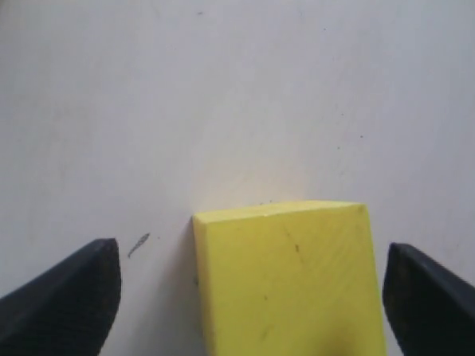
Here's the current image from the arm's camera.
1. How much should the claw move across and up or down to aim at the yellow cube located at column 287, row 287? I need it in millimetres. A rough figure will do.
right: 9, down: 12
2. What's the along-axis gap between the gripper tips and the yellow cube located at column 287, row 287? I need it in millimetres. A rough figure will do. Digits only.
6
